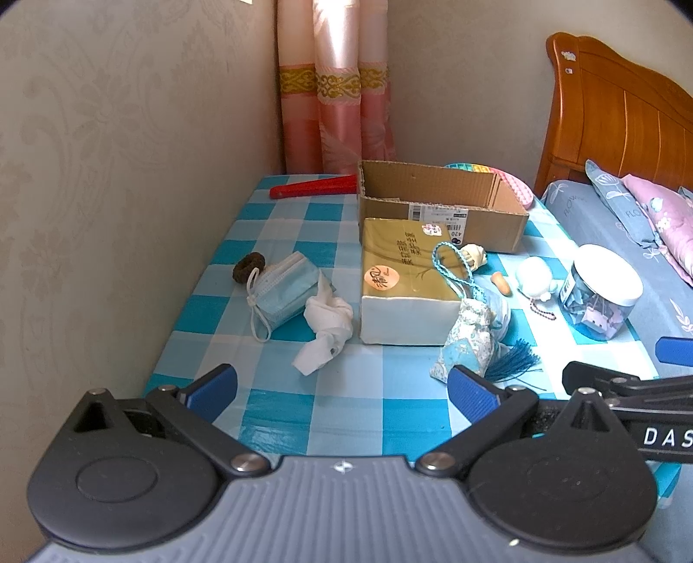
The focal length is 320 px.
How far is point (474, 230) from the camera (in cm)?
38.9
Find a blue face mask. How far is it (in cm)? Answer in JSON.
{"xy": [280, 292], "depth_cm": 30.6}
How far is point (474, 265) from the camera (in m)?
0.365
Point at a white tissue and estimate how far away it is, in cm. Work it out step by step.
Pixel: (328, 313)
Opposite edges: (307, 322), (352, 333)
Apparent span = sqrt((352 - 307)^2 + (333 - 322)^2) = 46 px
Actual span ≈ 4.2 cm
Depth = focal length * actual span / apparent span = 320 * 4.2 / 46 = 29.2 cm
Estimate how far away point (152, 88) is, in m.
0.220
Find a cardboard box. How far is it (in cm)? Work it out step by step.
Pixel: (410, 305)
Opposite edges: (361, 280), (448, 283)
Apparent span = sqrt((448 - 361)^2 + (283 - 280)^2) = 87 px
Actual span ≈ 7.5 cm
Depth = focal length * actual span / apparent span = 320 * 7.5 / 87 = 27.6 cm
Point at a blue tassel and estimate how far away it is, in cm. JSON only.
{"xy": [520, 358], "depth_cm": 27.7}
